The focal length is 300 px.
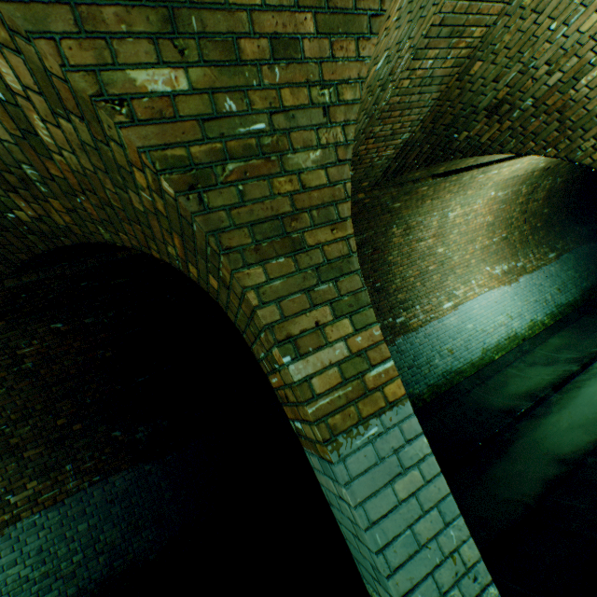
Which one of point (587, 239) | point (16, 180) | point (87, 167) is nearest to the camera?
point (87, 167)

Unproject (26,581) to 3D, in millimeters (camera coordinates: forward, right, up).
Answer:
(4359, -3971, -4135)

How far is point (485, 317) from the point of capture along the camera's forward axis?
8.30 m

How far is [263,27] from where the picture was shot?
4.16 feet

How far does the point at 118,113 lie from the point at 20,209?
5.76 feet

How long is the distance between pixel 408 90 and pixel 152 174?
3.16 m

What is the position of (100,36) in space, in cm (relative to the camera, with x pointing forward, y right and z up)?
(105, -70, 92)

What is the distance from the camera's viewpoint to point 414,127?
12.8 feet

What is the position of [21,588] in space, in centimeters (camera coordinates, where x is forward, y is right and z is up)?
(432, -401, -420)

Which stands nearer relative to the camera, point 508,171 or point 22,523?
point 22,523

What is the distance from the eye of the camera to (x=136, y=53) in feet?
3.62

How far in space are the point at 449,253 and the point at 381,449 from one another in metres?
8.14

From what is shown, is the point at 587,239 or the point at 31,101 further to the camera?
the point at 587,239

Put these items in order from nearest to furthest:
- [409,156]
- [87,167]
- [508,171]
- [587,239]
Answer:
[87,167] → [409,156] → [508,171] → [587,239]

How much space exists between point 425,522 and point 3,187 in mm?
3116

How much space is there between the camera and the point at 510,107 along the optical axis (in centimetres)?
370

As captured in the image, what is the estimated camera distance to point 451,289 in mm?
8227

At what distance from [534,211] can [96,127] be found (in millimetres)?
12157

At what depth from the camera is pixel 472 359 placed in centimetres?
773

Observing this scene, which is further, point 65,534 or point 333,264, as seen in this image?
point 65,534

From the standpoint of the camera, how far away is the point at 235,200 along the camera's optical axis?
4.38 ft

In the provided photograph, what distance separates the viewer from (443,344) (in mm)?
7641

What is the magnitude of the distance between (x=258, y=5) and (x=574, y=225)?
13823mm
